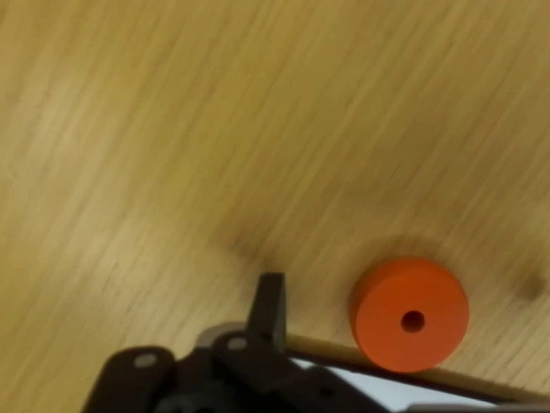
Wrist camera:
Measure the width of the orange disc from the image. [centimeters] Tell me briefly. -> Approximately 3.7 centimeters.
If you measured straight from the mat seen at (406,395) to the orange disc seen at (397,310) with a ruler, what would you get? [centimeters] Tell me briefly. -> ~3.4 centimeters
